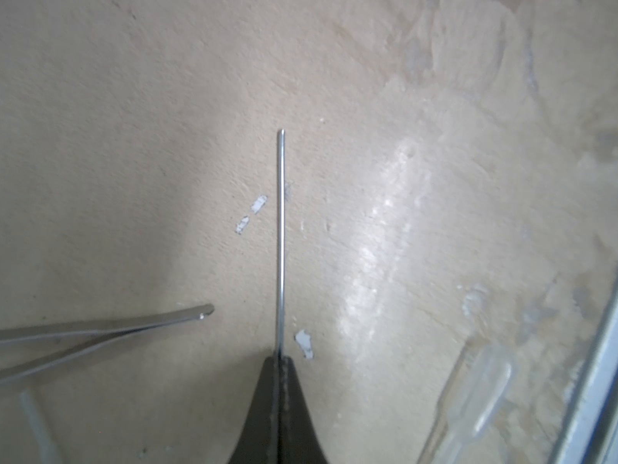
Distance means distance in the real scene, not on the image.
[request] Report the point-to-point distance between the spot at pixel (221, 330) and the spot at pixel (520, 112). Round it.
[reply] 14 centimeters
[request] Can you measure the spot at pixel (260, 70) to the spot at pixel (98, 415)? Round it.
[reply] 13 centimeters
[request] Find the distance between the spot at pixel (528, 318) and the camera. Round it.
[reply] 11 centimeters
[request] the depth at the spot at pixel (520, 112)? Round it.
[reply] 11 centimeters
